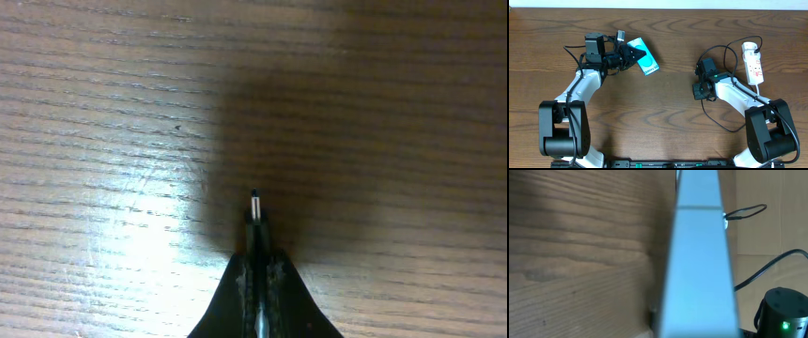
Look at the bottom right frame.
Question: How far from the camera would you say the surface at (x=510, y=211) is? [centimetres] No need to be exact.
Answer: That's 20 centimetres.

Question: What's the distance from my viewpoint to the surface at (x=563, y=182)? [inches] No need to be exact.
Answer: The surface at (x=563, y=182) sits about 10 inches away.

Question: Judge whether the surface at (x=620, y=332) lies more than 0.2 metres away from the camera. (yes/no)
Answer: Yes

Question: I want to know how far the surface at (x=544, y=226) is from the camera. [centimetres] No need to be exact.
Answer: The surface at (x=544, y=226) sits about 23 centimetres away.

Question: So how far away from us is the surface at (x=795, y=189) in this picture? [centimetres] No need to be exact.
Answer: The camera is 81 centimetres from the surface at (x=795, y=189).

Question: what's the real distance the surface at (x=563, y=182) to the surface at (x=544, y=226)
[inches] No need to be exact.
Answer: Just about 2 inches.

